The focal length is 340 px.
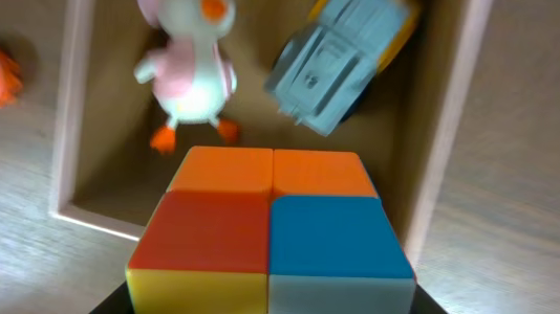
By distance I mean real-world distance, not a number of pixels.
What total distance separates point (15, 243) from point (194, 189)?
12.91 inches

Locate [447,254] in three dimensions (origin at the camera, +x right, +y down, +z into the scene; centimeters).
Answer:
(12.4, 7.3, 26.3)

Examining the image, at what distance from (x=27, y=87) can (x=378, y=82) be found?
296 mm

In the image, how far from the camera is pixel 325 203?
79 millimetres

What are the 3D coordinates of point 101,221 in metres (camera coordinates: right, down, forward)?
(-0.099, 0.036, 0.183)

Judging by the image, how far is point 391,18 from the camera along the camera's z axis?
0.600ft

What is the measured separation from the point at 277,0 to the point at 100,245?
256 mm

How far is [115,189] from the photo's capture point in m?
0.228

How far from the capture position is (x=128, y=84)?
0.224 metres

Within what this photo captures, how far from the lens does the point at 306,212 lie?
0.076 metres

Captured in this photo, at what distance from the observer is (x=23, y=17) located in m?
0.274

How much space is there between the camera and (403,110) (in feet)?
0.808

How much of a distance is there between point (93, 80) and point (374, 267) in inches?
7.36

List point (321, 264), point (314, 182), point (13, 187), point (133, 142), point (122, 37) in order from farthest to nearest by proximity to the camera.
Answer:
1. point (13, 187)
2. point (133, 142)
3. point (122, 37)
4. point (314, 182)
5. point (321, 264)

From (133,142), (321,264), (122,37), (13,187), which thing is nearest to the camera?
(321,264)

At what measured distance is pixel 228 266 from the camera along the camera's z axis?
0.062 m

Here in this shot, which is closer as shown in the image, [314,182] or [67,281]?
[314,182]

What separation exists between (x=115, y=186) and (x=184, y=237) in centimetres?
18.6

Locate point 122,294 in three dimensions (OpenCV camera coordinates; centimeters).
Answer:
(-3.1, 2.8, 6.6)

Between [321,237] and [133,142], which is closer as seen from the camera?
[321,237]

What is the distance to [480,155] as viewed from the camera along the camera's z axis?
0.825 ft

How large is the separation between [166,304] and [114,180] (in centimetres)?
18.7

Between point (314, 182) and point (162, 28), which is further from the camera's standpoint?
point (162, 28)
